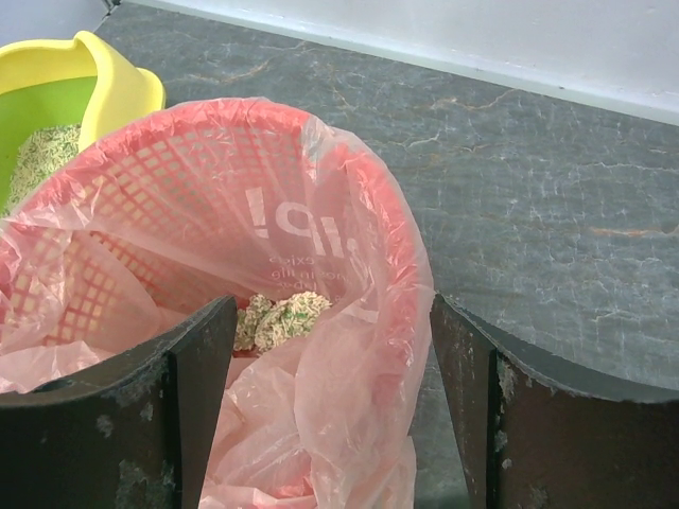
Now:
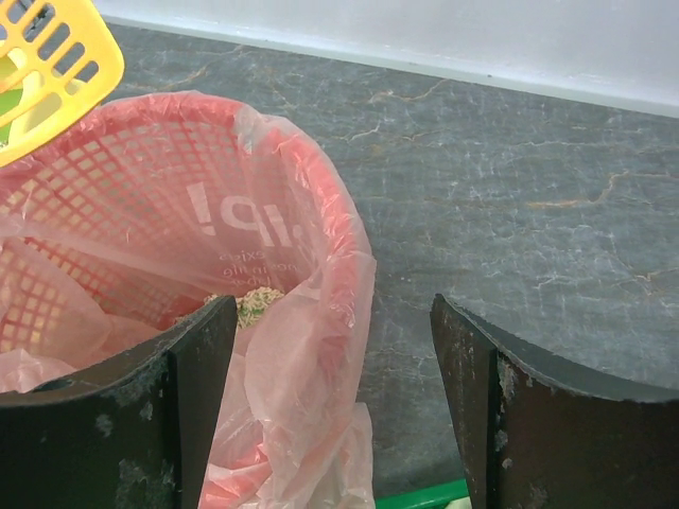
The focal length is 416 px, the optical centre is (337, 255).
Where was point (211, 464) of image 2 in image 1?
[256, 488]
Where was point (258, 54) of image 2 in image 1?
[321, 51]
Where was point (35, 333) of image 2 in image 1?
[93, 322]
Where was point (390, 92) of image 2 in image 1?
[454, 100]
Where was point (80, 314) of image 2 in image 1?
[134, 306]
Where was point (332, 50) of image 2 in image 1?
[396, 51]
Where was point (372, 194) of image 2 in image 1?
[427, 205]
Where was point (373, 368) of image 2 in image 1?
hidden
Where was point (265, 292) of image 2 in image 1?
[310, 296]
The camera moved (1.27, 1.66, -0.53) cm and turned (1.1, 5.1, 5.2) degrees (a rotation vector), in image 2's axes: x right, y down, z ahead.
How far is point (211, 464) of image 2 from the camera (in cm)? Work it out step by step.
Same point in image 1: (256, 488)
Lens distortion: small
Corrected for the turn = (256, 488) rotated by (-1.1, -5.1, -5.2) degrees = (238, 512)
Parallax in y = 512 - 464 = 48 px
Pixels from centre = 512 - 255 = 257 px
Depth = (focal length · move down - pixels from centre · move ahead) / parallax = (416 · 1.66 - 257 · (-0.53)) / 48 = (690.56 - (-136.21)) / 48 = 826.77 / 48 = 17.2 cm
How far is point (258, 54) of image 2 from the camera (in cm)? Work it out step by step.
Same point in image 1: (321, 51)
Lens distortion: small
Corrected for the turn = (321, 51) rotated by (-1.1, -5.1, -5.2) degrees = (266, 63)
Parallax in y = 63 - 54 = 9 px, too small to triangulate
Depth by eye ≈ 60.0 cm
